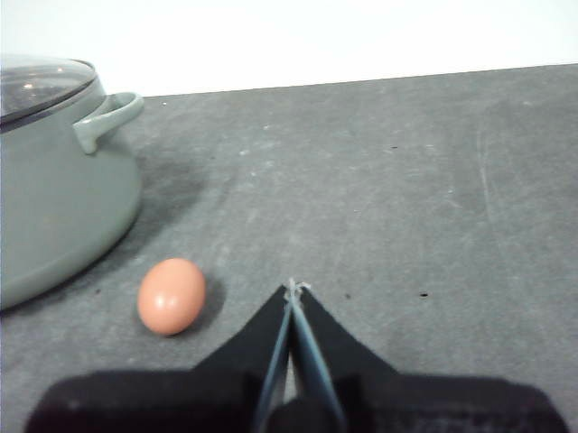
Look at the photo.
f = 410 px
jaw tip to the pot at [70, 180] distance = 9.2 inches
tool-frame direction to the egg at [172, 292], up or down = down
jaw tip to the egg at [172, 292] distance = 6.0 inches
